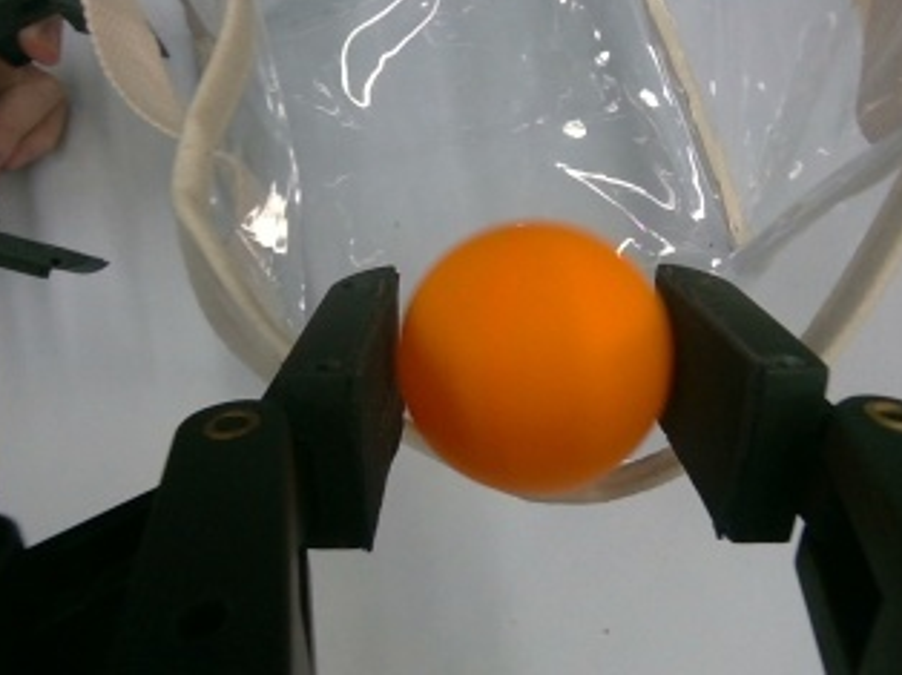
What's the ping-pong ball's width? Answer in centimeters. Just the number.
4.0
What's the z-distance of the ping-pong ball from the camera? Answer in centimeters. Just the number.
8.5
